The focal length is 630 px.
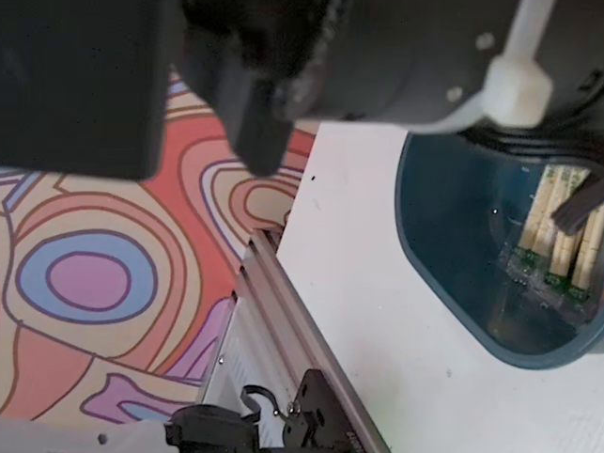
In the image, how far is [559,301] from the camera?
28.9 centimetres

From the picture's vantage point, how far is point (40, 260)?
0.63 metres

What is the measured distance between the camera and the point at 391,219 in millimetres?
460

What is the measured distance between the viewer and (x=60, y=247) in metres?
0.63

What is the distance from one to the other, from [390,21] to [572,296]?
0.24m

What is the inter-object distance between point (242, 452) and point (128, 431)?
0.07 meters

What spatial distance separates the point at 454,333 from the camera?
37.3 cm

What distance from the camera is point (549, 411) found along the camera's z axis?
11.58 inches

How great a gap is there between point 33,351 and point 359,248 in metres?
0.35

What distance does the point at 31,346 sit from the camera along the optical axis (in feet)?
2.16

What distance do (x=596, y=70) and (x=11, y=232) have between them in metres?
0.59

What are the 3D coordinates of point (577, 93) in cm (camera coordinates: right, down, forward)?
(4.6, -2.1, 9.9)

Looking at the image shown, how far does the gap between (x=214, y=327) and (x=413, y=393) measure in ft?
1.15

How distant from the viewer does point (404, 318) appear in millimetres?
421

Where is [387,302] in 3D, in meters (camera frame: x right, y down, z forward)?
(0.063, 0.050, 0.442)

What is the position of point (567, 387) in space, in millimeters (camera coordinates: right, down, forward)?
(130, 74, 286)

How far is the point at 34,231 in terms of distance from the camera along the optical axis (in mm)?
616
